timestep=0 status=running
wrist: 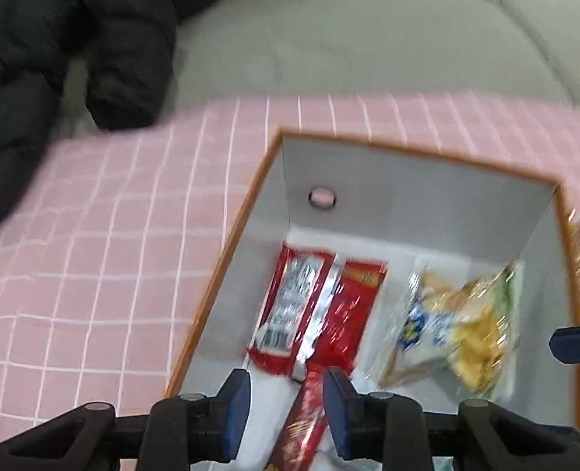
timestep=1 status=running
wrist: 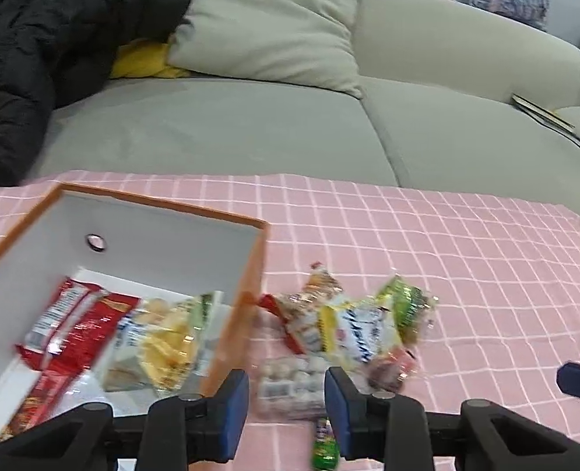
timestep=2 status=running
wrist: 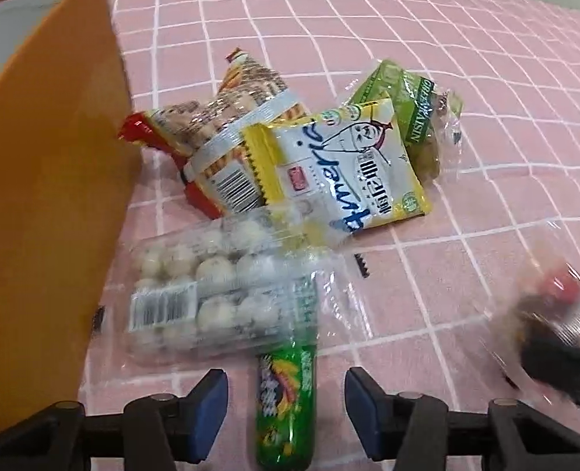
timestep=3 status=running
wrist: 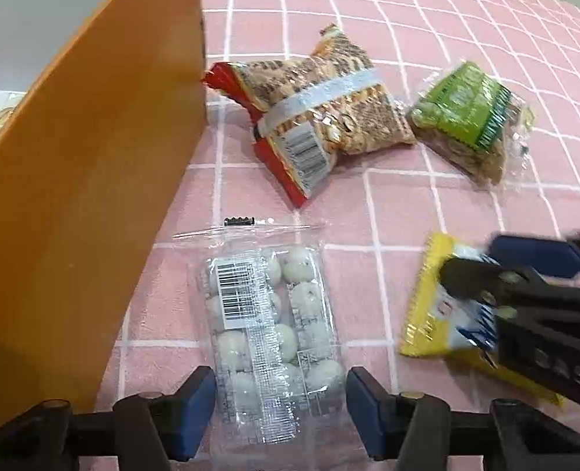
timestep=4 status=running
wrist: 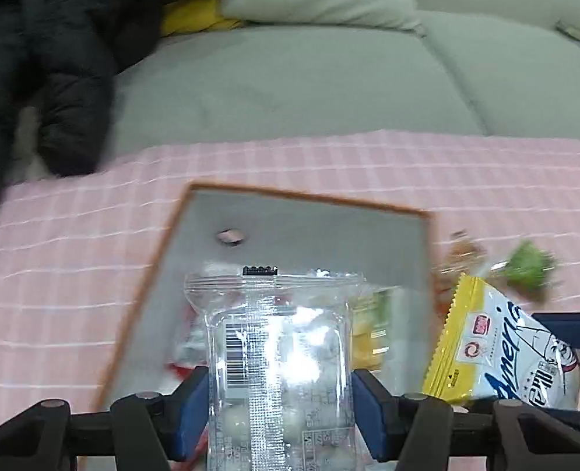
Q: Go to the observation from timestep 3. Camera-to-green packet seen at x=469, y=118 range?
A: Around 216 mm.
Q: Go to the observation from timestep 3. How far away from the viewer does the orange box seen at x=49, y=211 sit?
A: Close to 102 mm.
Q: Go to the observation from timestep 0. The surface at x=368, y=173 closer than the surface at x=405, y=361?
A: No.
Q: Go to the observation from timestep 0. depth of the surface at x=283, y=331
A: That's 308 mm.
